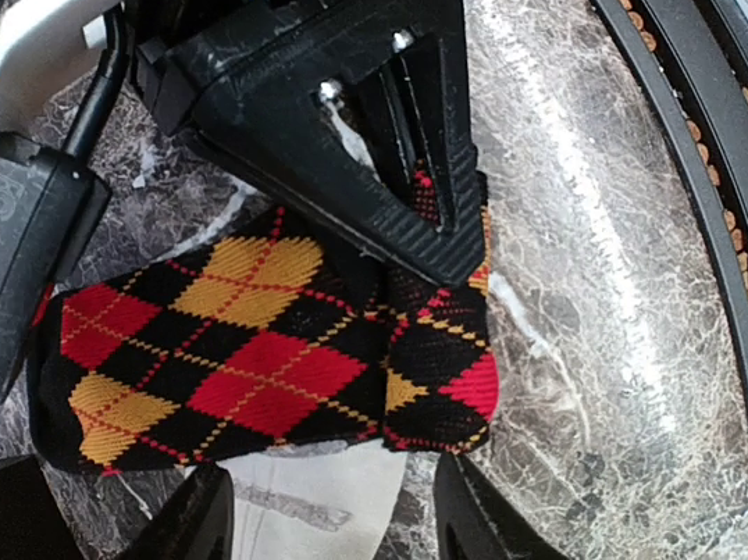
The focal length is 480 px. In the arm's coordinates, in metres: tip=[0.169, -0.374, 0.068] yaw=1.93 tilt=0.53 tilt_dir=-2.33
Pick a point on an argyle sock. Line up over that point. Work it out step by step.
Argyle sock: pixel (259, 341)
Spot straight below the gripper: (368, 417)
Gap right in the picture ≈ -0.036 m
Gap up in the picture ≈ 0.022 m
Picture right, in the arm's axes = (cos(yaw), sin(yaw)) = (cos(1.93), sin(1.93)) = (-0.352, 0.936)
Picture up, in the arm's axes = (-sin(yaw), cos(yaw)) = (-0.936, -0.352)
Move = gap right × picture right + gap up × picture up = -0.036 × (-0.352, 0.936) + 0.022 × (-0.936, -0.352) = (-0.008, -0.041) m
New position = tip + move = (0.169, -0.374) + (-0.008, -0.041) = (0.161, -0.415) m
Distance to move = √((-0.008)² + (-0.041)²) = 0.042 m
Lined up before moving (within 0.02 m)? 0.042 ≥ 0.02, so no
